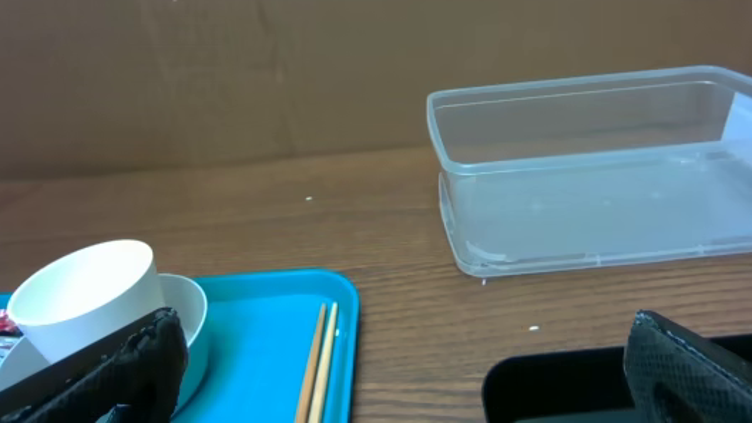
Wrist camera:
> Along the gripper's axis, how far is the white cup at (117,295) ahead of the jaws?
13.2 cm
> Does the end effector need a leftward or rightward shift to align with the white cup at (117,295)?
Left
